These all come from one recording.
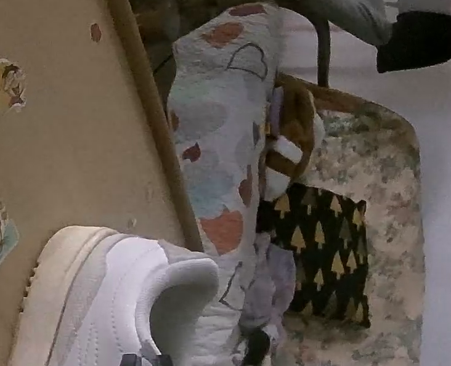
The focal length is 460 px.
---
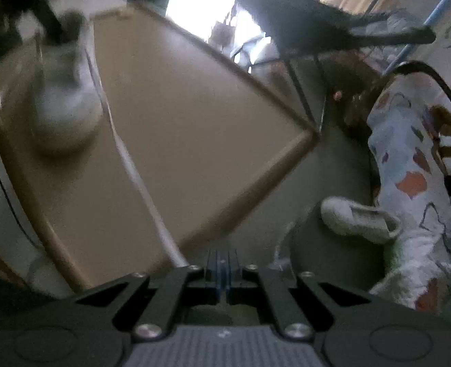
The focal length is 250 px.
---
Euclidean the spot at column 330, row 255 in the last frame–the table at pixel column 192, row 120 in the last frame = 42.8 cm
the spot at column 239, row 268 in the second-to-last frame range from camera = 89.0 cm
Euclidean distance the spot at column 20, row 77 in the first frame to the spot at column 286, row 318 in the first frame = 111.2 cm
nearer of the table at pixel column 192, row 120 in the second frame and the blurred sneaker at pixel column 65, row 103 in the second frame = The blurred sneaker
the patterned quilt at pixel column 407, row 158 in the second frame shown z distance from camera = 61.6 cm
